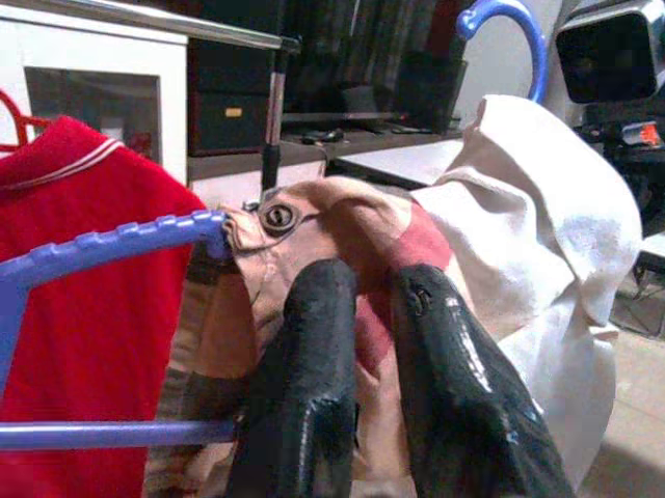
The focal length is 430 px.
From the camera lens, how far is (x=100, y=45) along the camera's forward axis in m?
0.717

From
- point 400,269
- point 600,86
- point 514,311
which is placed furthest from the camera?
point 600,86

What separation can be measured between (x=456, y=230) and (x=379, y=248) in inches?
1.32

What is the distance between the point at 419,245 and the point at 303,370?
2.10 inches

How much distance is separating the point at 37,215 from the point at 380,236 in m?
0.344

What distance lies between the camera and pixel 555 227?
0.138 m

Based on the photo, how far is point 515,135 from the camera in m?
0.146

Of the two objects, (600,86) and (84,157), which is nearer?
(600,86)

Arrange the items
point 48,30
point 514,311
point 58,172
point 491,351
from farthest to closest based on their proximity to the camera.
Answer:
point 48,30 → point 58,172 → point 514,311 → point 491,351

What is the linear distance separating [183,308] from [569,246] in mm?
126

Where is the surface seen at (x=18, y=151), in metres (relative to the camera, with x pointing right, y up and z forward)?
(-0.235, 0.073, 0.308)

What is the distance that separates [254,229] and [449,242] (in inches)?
2.26

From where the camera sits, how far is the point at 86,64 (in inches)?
27.96

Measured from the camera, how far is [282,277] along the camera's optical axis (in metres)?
0.105

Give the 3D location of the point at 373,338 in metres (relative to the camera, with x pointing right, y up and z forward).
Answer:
(0.009, -0.021, 0.101)

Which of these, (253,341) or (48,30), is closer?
(253,341)

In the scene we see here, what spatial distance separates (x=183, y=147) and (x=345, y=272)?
0.888 metres

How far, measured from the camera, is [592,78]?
0.618ft

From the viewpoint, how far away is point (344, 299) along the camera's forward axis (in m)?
0.079

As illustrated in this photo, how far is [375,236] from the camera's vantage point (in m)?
0.105

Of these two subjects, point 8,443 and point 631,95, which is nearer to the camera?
point 8,443

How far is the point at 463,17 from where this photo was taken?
0.145 m

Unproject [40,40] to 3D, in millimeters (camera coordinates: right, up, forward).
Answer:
(-456, 322, 642)
